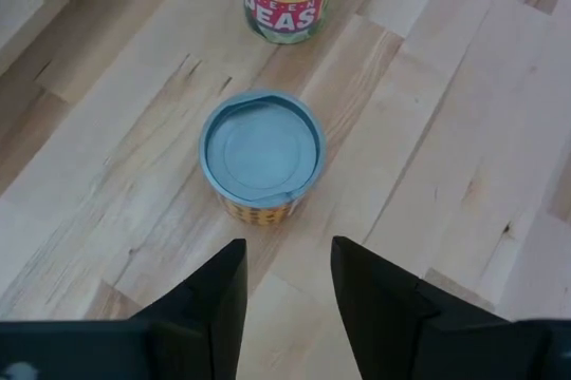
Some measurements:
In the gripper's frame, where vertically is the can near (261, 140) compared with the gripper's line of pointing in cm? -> 1.9 centimeters up.
